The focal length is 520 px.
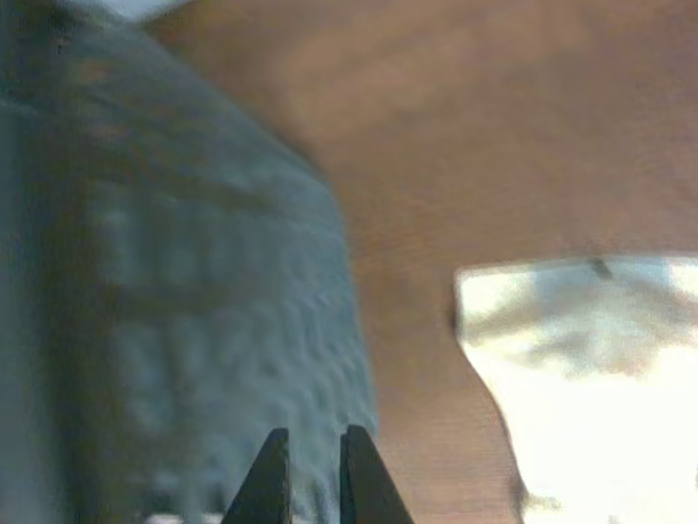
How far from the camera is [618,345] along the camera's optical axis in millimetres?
258

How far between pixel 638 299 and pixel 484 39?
177mm

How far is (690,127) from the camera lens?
285 mm

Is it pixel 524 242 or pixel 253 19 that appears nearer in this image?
pixel 524 242

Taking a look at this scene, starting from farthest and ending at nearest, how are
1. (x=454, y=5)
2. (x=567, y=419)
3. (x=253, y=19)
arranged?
(x=253, y=19), (x=454, y=5), (x=567, y=419)

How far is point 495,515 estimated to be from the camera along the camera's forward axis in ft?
1.047

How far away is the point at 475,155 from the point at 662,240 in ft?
0.370

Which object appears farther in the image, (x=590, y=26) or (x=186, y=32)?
(x=186, y=32)

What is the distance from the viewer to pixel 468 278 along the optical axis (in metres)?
0.324

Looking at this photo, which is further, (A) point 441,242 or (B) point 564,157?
(A) point 441,242

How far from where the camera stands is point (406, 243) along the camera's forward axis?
33.9cm

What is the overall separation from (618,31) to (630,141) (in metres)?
0.063

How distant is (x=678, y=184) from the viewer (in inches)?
11.28

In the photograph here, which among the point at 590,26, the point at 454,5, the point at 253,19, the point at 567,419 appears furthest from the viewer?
the point at 253,19

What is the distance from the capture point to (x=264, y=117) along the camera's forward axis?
0.378m

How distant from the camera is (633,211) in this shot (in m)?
0.294

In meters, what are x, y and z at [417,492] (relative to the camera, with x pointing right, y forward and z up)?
(0.044, 0.336, -0.149)

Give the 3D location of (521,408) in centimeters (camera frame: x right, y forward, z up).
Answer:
(9.5, 29.1, -8.1)

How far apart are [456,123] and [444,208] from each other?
0.053 m

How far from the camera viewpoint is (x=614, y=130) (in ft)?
0.976

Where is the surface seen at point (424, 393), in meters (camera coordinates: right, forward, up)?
(0.048, 0.335, -0.085)

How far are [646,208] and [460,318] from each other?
119 mm

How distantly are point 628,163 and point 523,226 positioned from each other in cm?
6.5
